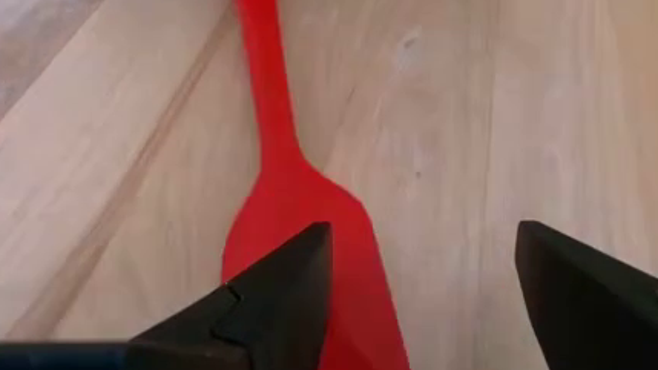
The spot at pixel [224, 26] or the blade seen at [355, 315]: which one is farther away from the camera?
spot at pixel [224, 26]
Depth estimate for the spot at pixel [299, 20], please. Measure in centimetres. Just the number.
17.5
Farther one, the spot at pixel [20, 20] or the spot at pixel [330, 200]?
spot at pixel [20, 20]
